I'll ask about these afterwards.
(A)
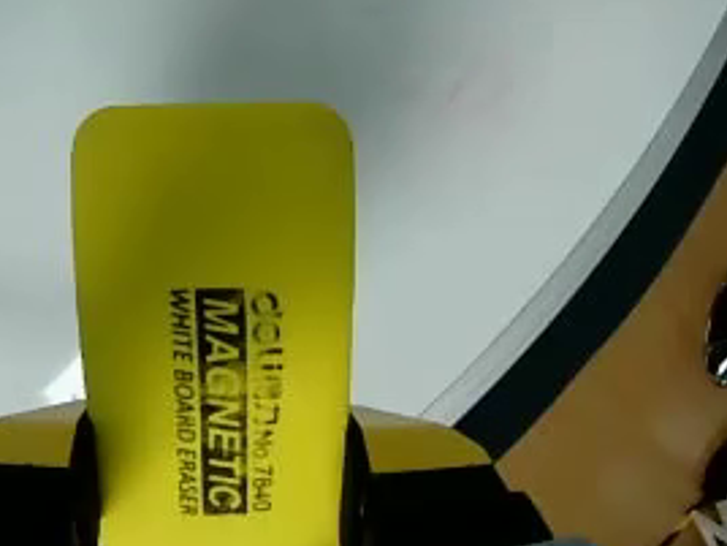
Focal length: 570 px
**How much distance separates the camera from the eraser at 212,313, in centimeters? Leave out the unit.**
8.9

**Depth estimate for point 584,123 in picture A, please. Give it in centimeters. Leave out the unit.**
26.1

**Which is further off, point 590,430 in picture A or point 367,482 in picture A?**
point 590,430 in picture A

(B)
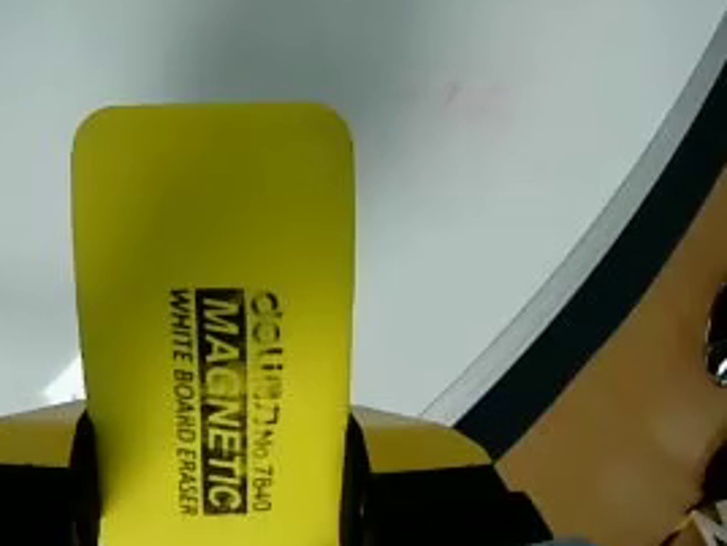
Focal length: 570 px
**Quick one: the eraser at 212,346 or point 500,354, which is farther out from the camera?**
point 500,354

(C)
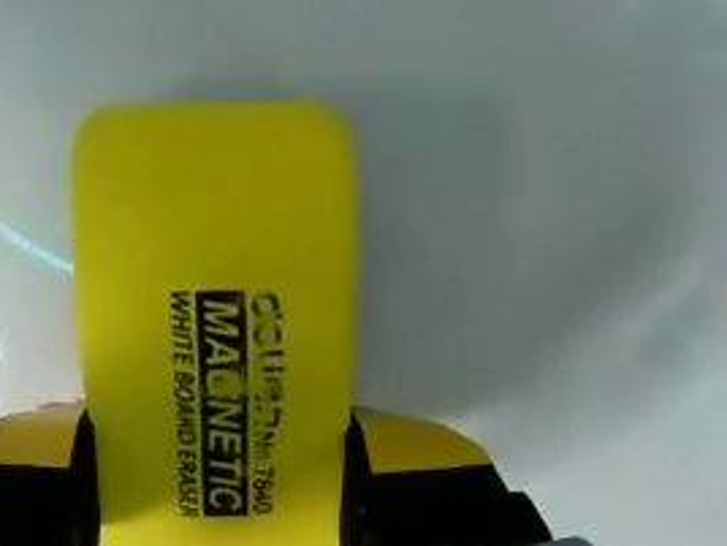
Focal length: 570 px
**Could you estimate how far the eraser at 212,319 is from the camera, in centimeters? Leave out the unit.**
8.8

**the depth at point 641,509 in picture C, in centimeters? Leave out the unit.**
16.5

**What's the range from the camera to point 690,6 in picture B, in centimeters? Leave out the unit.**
27.3

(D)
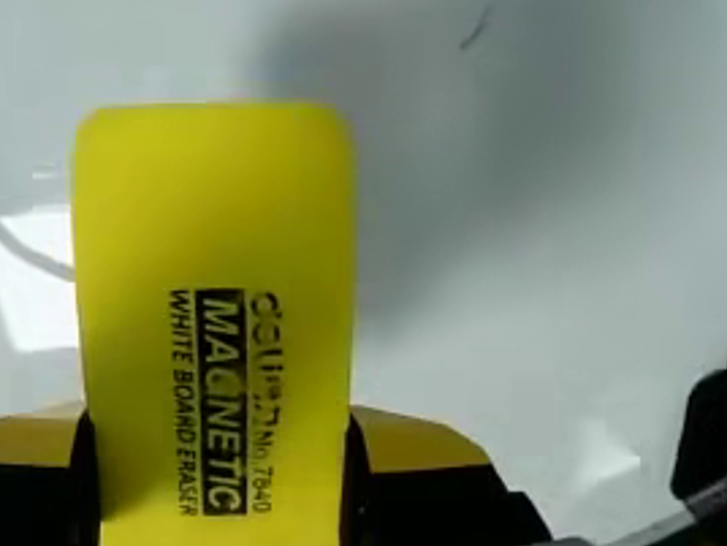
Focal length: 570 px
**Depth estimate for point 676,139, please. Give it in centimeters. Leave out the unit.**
20.9

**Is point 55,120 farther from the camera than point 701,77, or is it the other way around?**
point 701,77

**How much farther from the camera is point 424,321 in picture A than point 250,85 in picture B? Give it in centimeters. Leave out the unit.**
3.9

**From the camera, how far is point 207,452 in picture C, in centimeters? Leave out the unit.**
9.1

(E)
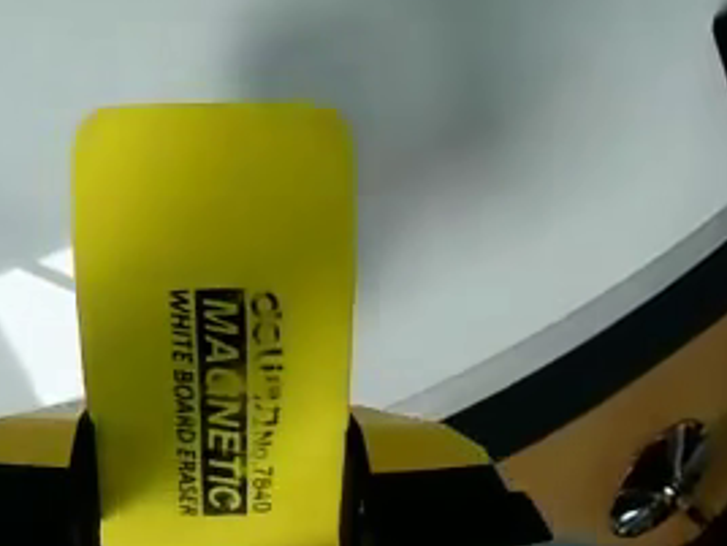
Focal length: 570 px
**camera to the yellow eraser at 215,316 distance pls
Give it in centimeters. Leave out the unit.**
8.8

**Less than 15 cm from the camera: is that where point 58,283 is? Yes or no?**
no

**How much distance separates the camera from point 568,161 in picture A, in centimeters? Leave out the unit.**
26.1

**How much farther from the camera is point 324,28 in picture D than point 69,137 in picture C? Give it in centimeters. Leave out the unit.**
6.8

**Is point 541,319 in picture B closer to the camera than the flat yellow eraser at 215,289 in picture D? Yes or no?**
no

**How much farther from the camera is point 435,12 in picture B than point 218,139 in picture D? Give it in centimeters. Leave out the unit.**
14.7

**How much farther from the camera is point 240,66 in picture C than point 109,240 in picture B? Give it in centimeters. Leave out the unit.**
2.8

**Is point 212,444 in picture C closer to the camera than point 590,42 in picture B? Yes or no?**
yes

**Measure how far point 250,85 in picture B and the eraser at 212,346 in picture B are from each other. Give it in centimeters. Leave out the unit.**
15.3

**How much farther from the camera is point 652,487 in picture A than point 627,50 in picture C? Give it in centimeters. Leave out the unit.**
20.5

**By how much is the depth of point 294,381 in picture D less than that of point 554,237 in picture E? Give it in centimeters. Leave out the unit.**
14.7

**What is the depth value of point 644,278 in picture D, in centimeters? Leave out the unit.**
22.4

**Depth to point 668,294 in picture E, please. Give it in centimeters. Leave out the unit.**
26.6

